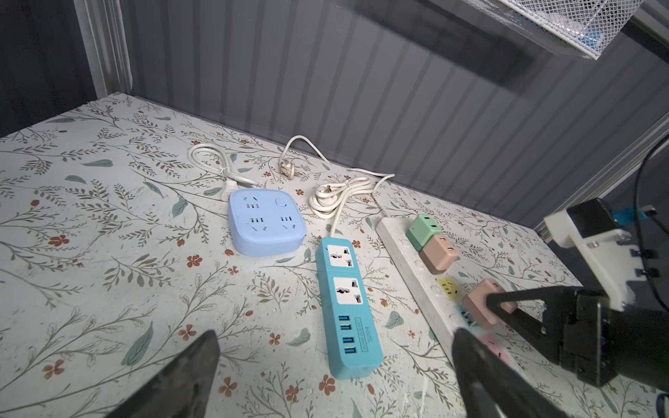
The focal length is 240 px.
With axes x right, y down, z forward, give the vector in cm that goes from the camera to the teal power strip.
(1.8, 12.7, 24.9)
With the camera at the origin and axes x right, y down, z forward, what are the coordinates of the green seated plug in cm?
(14.3, 3.2, 37.8)
